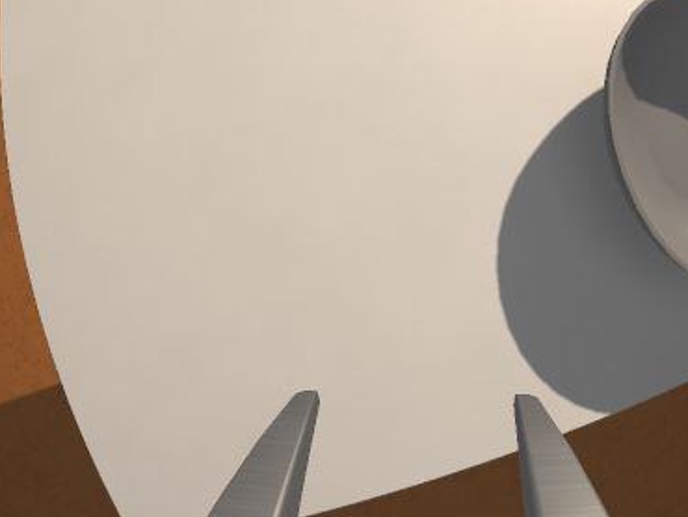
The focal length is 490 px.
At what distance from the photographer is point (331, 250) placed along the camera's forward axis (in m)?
0.277

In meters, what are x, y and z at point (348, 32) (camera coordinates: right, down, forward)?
(-0.002, -0.134, 0.274)

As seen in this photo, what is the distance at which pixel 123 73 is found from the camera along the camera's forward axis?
27.7 centimetres

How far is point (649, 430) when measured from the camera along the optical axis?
3.398ft

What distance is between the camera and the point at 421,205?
27.5 centimetres

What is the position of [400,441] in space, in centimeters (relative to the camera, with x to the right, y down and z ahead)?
(3.2, 10.9, 27.8)

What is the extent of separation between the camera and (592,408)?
0.905 ft

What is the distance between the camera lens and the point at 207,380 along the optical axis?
280 mm

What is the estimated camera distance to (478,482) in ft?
3.432

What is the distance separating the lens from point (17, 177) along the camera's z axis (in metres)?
0.280

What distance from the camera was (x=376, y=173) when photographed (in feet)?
0.904

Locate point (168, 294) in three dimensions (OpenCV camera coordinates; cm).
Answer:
(-10.4, 1.9, 27.9)
